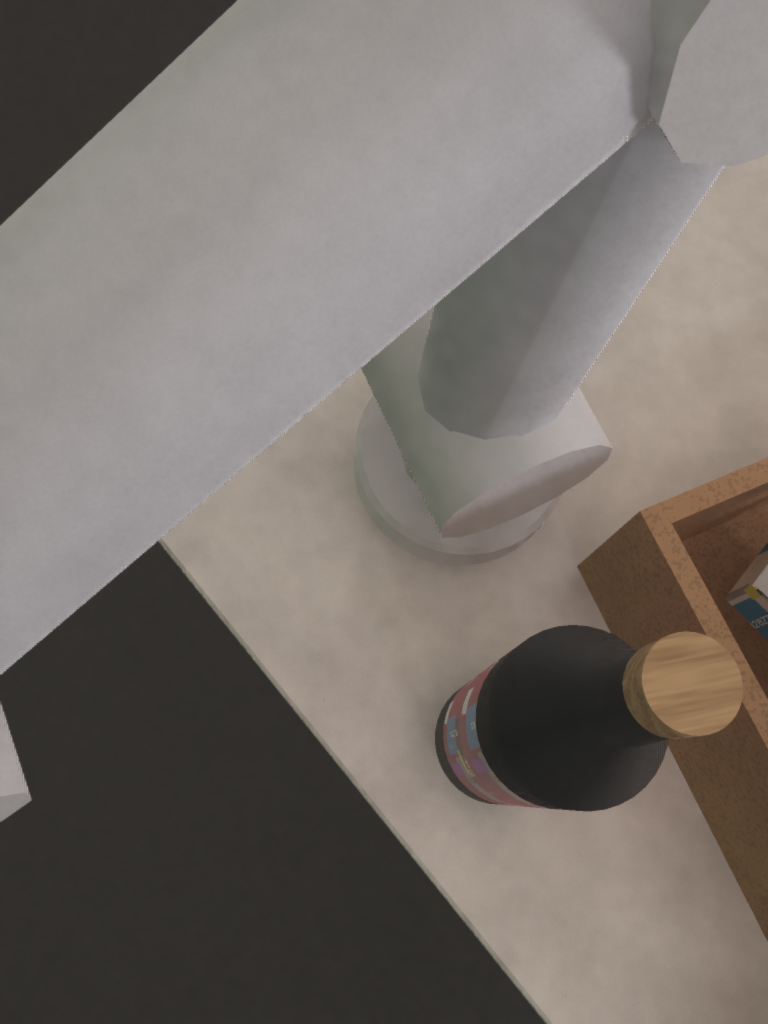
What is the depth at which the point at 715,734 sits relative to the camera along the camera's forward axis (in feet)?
1.562

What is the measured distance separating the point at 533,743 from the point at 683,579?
0.162m

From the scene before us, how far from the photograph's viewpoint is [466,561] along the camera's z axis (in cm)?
55.7

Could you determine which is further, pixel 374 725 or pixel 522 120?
pixel 374 725

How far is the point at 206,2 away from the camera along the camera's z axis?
6.221 ft

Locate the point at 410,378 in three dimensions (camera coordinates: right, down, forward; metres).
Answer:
(0.014, -0.071, 0.463)

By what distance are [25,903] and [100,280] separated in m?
1.415

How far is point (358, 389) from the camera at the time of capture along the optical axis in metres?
0.605

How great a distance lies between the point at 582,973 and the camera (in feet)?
1.644

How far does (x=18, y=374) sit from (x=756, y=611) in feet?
1.474

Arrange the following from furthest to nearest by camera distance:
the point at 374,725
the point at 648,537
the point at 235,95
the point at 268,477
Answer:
the point at 268,477 > the point at 374,725 > the point at 648,537 > the point at 235,95

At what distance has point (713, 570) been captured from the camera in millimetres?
578

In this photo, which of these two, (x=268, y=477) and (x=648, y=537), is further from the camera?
(x=268, y=477)

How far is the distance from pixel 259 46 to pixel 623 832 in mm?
487

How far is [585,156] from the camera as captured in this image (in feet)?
0.635

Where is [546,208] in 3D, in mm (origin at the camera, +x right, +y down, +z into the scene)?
(40, -74, 212)

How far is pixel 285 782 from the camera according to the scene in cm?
141.3

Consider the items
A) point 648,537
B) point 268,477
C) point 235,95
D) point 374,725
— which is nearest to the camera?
point 235,95

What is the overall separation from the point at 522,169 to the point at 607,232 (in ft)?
0.345

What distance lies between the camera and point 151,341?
180mm

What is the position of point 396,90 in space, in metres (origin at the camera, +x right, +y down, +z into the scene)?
(0.002, -0.082, 0.169)

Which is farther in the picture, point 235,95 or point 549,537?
point 549,537

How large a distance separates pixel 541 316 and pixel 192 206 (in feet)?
0.605
